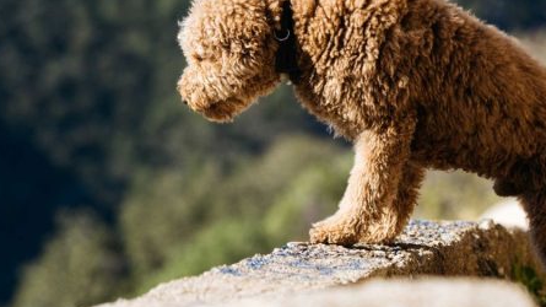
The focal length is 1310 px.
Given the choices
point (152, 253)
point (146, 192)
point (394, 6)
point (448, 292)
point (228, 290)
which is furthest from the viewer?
point (146, 192)

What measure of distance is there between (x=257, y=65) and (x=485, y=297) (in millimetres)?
2395

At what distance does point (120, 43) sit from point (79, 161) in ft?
22.1

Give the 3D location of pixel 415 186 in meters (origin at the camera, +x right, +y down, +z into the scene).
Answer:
(0.65, 0.15, 6.00)

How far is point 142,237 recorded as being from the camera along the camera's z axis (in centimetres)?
4488

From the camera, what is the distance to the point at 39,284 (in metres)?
42.8

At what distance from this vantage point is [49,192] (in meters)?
68.0

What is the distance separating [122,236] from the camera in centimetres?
4827

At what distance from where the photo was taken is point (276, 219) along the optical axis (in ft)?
97.9

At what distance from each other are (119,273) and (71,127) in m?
27.0

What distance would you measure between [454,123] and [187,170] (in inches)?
2132

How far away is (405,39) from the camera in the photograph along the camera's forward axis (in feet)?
18.1

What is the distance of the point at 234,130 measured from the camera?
6307 cm

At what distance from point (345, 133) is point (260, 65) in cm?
53

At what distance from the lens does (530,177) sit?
18.8ft

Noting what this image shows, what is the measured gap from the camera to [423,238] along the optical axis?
252 inches

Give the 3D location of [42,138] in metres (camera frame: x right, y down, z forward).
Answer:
(-12.12, -0.81, 68.71)

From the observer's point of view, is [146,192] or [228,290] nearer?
[228,290]

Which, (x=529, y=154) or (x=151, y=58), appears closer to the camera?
(x=529, y=154)

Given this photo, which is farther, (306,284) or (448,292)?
(306,284)

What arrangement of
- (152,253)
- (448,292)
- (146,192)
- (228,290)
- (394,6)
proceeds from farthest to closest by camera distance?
(146,192) → (152,253) → (394,6) → (228,290) → (448,292)

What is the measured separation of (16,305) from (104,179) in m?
17.8

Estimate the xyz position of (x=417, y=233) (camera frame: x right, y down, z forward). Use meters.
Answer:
(0.73, 0.40, 6.56)
